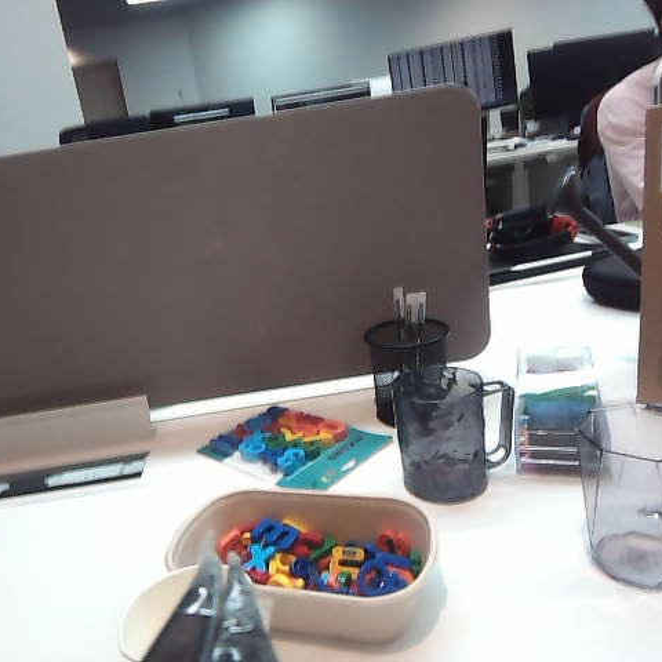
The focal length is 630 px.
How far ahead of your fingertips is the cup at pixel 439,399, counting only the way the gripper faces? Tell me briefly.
That'd be 34.9 cm.
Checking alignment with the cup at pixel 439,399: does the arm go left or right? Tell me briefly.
Right, that's it.
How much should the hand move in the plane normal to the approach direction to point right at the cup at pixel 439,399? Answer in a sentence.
It's 13.3 cm right and 23.6 cm down in the gripper's frame.
